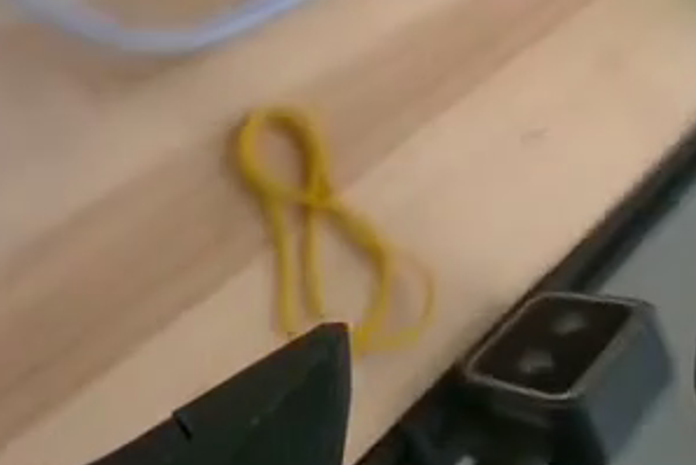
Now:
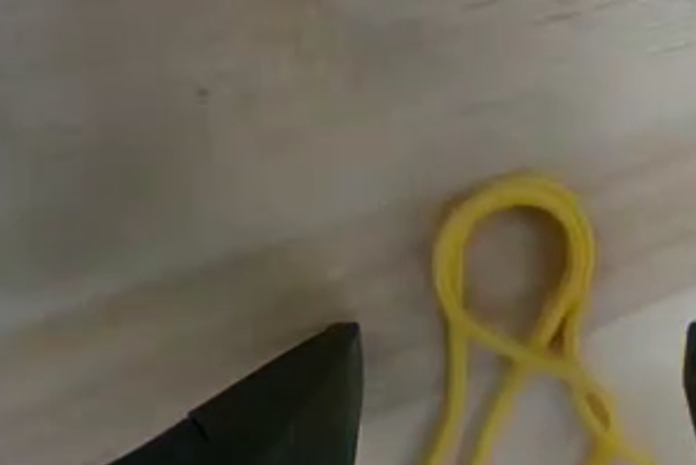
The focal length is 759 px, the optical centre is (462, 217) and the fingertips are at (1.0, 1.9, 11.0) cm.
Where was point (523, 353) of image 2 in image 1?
[310, 201]
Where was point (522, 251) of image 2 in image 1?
[283, 145]
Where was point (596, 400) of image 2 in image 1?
[363, 223]
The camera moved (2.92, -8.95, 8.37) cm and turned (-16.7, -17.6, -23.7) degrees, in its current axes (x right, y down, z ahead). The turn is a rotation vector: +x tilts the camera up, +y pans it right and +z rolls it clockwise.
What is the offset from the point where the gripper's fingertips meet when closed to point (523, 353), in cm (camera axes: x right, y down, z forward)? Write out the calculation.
In image 1: (310, 201)
Lens distortion: small
Corrected for the turn = (310, 201) rotated by (16.7, 17.6, 23.7) degrees = (606, -37)
Shift in y = -37 - 353 = -390 px
Pixels from centre = -37 - 217 = -254 px
Depth = (focal length × move down - pixels from centre × move ahead) / shift = (759 × (-8.95) - (-254) × 8.37) / (-390) = (-6793.05 - (-2125.98)) / (-390) = -4667.07 / (-390) = 12.0 cm
Right of the camera = (x - centre x) × depth / focal length = (523 - 462) × 12.0 / 759 = 1.0 cm
Down from the camera = (y - centre y) × depth / focal length = (353 - 217) × 12.0 / 759 = 2.2 cm
From the fingertips = (right, down, depth) - fingertips = (1.0, 2.2, 12.0) - (1.0, 1.9, 11.0) = (0.0, 0.3, 1.0) cm
Would the fingertips close on that exact spot? maybe
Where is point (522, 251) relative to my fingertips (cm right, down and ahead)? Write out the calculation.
In image 1: (283, 145)
Lens distortion: small
Corrected for the turn = (283, 145) rotated by (16.7, 17.6, 23.7) degrees = (604, -106)
Shift in y = -106 - 251 = -357 px
Pixels from centre = -106 - 217 = -323 px
Depth = (focal length × move down - pixels from centre × move ahead) / shift = (759 × (-8.95) - (-323) × 8.37) / (-357) = (-6793.05 - (-2703.51)) / (-357) = -4089.54 / (-357) = 11.5 cm
Right of the camera = (x - centre x) × depth / focal length = (522 - 462) × 11.5 / 759 = 0.9 cm
Down from the camera = (y - centre y) × depth / focal length = (251 - 217) × 11.5 / 759 = 0.5 cm
From the fingertips = (right, down, depth) - fingertips = (0.9, 0.5, 11.5) - (1.0, 1.9, 11.0) = (-0.1, -1.4, 0.5) cm
Would the fingertips close on that exact spot? maybe
